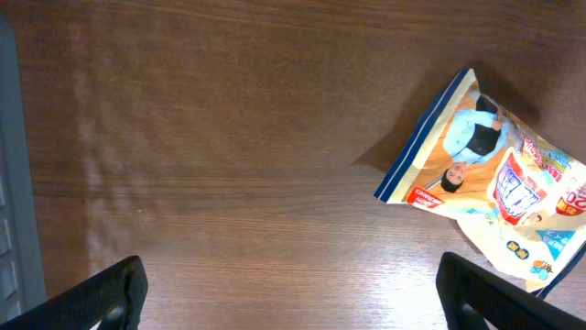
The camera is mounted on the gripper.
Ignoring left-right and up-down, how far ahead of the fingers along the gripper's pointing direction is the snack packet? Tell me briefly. About 0.160m along the axis.
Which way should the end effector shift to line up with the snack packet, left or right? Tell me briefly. Right, as far as I can tell.
